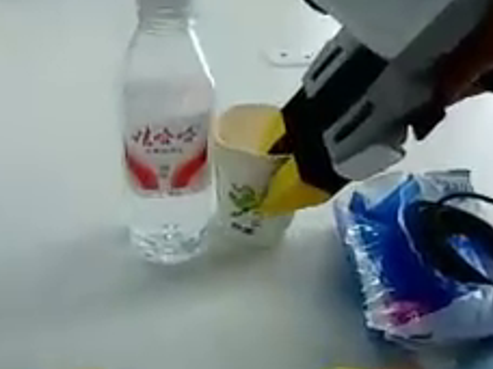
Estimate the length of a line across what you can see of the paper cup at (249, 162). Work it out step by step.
Real span ≈ 9.5 cm
Edges: (246, 104), (255, 244)
Span in the image = √((255 - 246)² + (244 - 104)²) = 140 px
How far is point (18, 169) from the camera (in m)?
0.37
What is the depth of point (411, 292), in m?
0.25
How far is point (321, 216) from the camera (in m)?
0.34
